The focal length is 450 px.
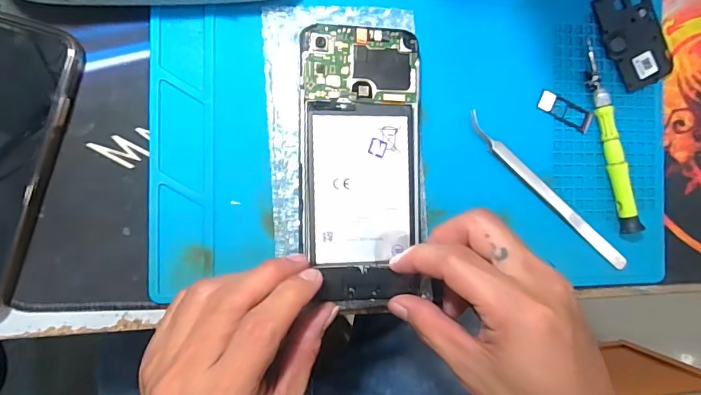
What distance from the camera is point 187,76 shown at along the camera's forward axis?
0.870 ft

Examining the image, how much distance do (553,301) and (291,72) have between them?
0.189m

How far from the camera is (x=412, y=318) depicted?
0.255 meters

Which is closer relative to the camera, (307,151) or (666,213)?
(307,151)

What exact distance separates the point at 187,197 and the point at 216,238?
0.096 feet

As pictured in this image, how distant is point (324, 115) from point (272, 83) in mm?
38

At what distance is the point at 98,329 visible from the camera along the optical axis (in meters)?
0.257

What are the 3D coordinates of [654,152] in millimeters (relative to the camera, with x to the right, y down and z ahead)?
(214, -32, 317)

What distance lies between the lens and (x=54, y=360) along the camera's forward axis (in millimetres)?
571

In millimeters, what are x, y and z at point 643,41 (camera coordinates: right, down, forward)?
(203, -108, 312)

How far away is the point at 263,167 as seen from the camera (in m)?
0.269

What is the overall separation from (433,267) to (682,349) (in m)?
1.477

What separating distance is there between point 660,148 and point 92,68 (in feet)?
1.225

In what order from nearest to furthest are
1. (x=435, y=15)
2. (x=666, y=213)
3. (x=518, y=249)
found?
(x=518, y=249), (x=435, y=15), (x=666, y=213)

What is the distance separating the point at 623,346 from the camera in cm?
100.7

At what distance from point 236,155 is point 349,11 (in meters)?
0.112

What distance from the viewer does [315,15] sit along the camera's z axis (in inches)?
10.85

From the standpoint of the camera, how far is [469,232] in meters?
0.239

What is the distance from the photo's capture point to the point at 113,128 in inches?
10.21

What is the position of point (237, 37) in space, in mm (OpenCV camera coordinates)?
(-67, -95, 268)

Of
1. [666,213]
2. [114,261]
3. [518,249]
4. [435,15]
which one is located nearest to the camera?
[518,249]

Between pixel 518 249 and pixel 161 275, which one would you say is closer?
pixel 518 249
